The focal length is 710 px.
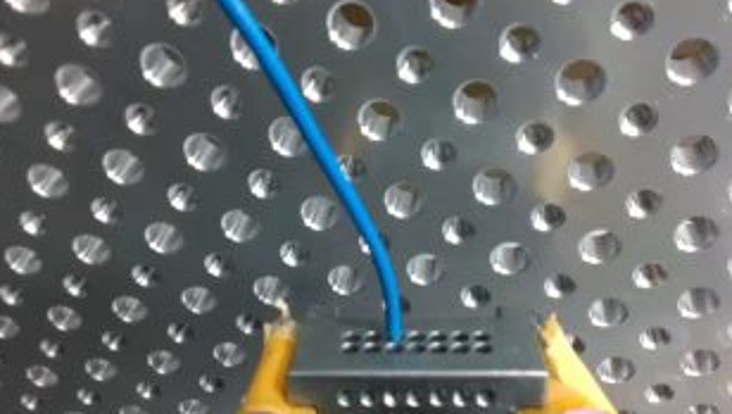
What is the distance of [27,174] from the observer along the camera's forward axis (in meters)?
0.17

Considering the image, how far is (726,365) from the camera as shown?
0.17m

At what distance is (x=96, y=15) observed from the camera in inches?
5.78

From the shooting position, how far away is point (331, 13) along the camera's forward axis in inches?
5.44

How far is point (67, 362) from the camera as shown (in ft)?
0.68

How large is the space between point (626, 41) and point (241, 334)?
11.9cm

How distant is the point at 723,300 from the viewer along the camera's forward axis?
16.1 centimetres

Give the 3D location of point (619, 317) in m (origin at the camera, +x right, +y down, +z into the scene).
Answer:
(0.061, 0.027, 0.170)

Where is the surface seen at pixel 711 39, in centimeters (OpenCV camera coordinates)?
(6.3, -3.0, 12.9)

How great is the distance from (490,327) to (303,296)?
0.07 m

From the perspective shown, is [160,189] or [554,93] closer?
[554,93]

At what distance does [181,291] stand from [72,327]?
3.8 cm

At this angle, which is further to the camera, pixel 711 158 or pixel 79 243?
pixel 79 243

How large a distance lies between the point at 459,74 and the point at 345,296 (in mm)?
65

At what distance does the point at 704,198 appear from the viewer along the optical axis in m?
0.15

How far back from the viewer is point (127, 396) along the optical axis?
0.697 feet
